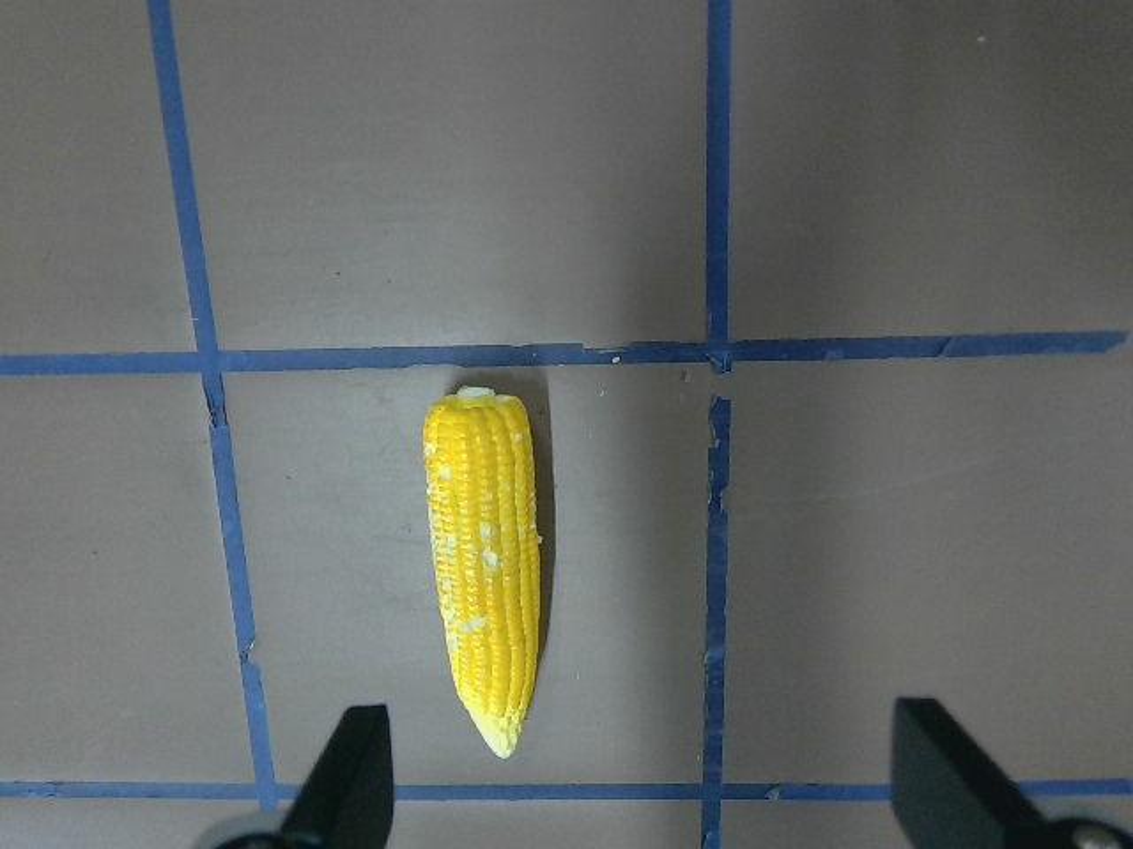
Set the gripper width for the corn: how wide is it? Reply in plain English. 4.6 cm, roughly.
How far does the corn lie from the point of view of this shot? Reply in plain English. Maybe 34.3 cm.
